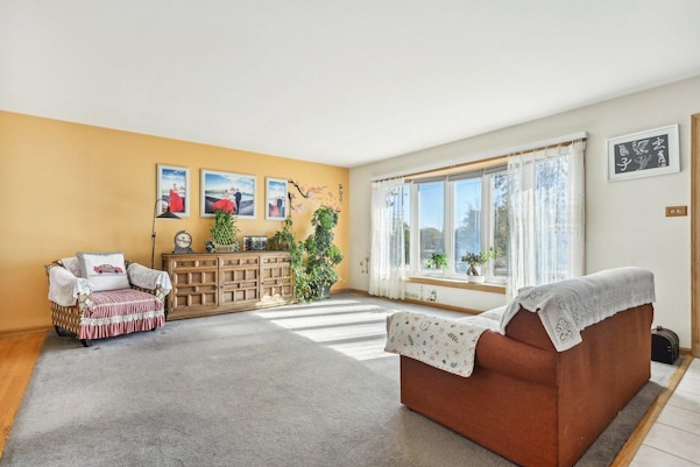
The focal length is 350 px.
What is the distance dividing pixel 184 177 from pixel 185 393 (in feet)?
11.4

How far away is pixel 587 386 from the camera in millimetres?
1726

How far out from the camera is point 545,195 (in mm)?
4050

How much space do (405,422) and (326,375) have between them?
0.87 meters

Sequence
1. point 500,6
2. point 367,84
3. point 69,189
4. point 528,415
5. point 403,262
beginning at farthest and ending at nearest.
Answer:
point 403,262 > point 69,189 > point 367,84 > point 500,6 > point 528,415

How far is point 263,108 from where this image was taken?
385cm

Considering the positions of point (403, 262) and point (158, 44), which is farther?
point (403, 262)

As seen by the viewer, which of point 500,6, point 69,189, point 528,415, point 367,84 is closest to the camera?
point 528,415

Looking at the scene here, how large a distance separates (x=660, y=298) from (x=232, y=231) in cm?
513

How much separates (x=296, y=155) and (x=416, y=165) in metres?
2.03

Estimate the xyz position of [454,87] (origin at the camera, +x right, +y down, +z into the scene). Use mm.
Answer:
(992, -1376, 3308)

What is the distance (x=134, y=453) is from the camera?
5.74 feet

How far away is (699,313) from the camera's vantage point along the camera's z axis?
308cm

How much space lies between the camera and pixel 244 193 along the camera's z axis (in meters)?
5.58

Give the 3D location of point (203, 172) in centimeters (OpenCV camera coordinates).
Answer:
(-218, -90, 519)

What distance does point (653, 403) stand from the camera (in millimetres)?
2245

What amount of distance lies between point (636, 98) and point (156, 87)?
4.68 m

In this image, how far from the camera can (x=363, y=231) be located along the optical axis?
672 cm

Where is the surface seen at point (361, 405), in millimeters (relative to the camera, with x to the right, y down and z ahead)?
(75, 1112, 2238)

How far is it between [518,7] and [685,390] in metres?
2.83

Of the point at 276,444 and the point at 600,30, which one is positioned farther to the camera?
the point at 600,30

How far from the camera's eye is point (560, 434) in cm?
152
